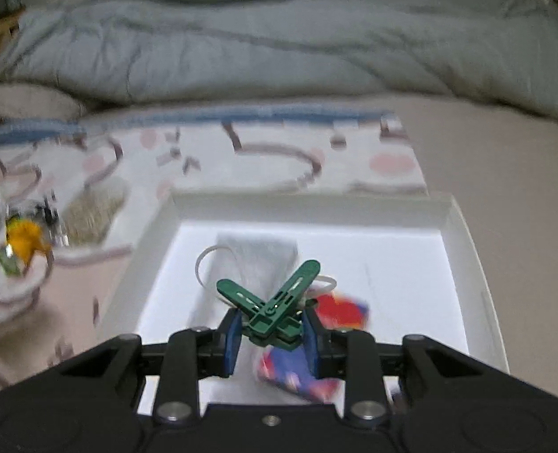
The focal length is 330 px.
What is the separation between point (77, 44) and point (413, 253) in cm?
82.6

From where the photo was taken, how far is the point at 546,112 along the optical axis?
580 mm

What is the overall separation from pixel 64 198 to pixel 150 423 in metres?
0.500

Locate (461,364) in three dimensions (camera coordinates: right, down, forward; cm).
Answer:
(4.7, 3.5, 7.0)

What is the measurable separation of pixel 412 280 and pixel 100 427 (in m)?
0.307

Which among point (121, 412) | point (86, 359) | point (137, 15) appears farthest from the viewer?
point (137, 15)

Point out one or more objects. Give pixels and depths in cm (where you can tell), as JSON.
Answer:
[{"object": "white tray", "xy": [312, 204], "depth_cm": 34.6}, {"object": "green clothes peg", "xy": [274, 303]}]

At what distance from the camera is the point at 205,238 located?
0.365 meters

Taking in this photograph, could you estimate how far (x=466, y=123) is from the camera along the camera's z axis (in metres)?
0.568

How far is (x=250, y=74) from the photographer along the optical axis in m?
0.624

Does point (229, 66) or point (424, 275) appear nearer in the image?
point (424, 275)

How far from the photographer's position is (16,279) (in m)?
0.325

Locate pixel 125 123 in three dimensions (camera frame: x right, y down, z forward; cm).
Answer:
(-27.9, -18.9, 53.7)

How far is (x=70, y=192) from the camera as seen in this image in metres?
0.442

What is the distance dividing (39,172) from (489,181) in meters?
0.774

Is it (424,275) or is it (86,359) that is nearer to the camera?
(86,359)

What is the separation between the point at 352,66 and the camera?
61.7 cm

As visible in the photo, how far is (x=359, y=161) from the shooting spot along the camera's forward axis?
45.3cm
